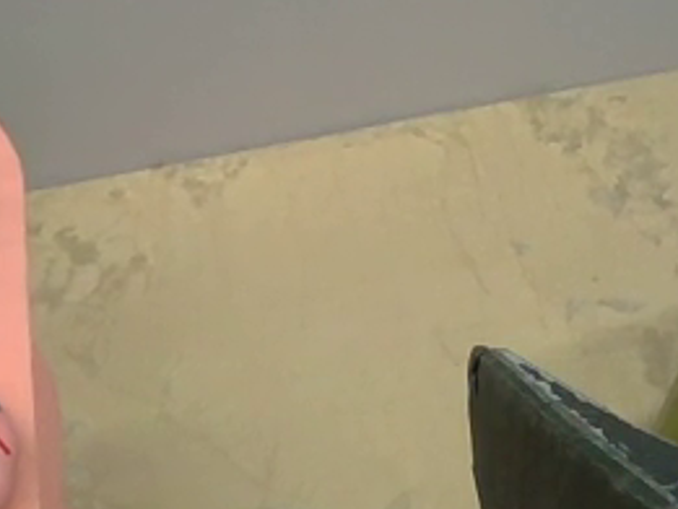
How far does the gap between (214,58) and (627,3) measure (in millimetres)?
413

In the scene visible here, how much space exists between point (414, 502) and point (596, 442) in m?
0.638

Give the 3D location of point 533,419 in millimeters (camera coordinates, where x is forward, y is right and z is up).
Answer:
(123, 22, -19)

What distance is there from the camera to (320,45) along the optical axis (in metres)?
0.882

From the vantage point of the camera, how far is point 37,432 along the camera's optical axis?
332 mm

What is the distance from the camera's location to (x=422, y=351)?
813 mm

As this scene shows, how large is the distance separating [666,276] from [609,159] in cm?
14.3

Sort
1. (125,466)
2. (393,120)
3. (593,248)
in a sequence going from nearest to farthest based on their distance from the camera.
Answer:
(125,466) → (593,248) → (393,120)

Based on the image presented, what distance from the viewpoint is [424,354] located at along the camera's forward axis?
0.811 meters

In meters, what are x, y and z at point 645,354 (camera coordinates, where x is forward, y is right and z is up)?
(0.839, 0.240, -0.078)

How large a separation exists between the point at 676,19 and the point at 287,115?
410mm

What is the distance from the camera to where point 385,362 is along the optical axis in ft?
2.634

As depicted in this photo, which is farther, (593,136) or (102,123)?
(593,136)

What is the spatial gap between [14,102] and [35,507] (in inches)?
21.89

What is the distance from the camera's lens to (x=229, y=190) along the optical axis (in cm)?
90.5

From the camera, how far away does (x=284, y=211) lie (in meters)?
0.896

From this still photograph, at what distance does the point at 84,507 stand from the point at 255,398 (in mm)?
150

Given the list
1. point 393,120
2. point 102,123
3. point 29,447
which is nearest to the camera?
point 29,447

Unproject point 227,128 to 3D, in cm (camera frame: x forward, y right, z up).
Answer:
(91.2, -10.3, 11.5)

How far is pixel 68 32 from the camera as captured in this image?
770mm

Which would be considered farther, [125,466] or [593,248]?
[593,248]

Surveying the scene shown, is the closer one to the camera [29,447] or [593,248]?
[29,447]

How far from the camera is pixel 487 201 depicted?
0.932 metres
